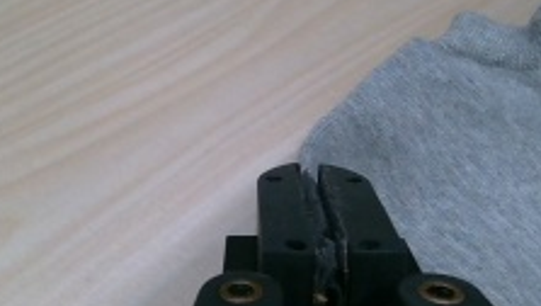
(1) In this image, which is closer: the surface at column 30, row 1 or the surface at column 481, row 183?
Solution: The surface at column 481, row 183
(2) Need depth of the surface at column 212, row 81 from the camera.
Solution: 0.211 m
(3) The surface at column 214, row 88 to the surface at column 212, row 81, how far?
Solution: 0.004 m
(4) Distance of the surface at column 214, row 88 from the lens?
Solution: 0.209 m
(5) Checking: how far is the surface at column 209, row 263 from my camera right now?
Solution: 0.164 m
(6) Distance from the surface at column 481, row 183 to the surface at column 209, row 246?
Solution: 0.084 m
(7) Which is nearer to the camera, would you say: the surface at column 539, row 287 or the surface at column 209, row 246?
Solution: The surface at column 539, row 287
